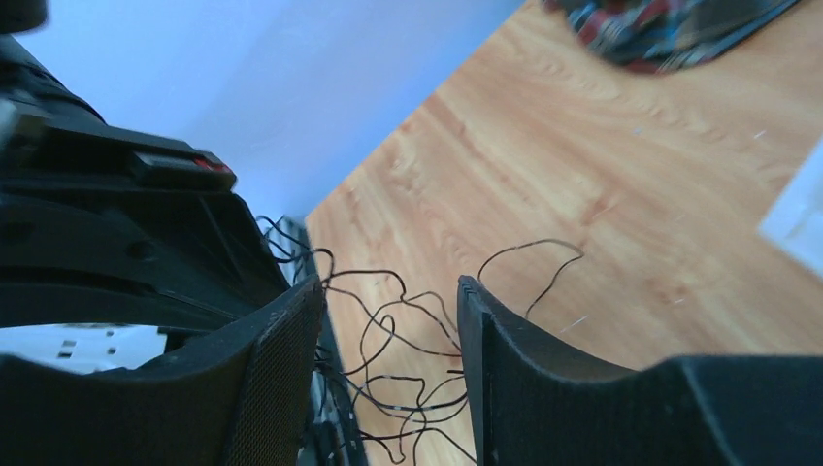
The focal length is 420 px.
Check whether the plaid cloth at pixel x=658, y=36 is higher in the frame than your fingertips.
Yes.
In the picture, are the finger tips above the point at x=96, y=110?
No.
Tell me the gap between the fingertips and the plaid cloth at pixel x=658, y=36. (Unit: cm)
35.9 centimetres.
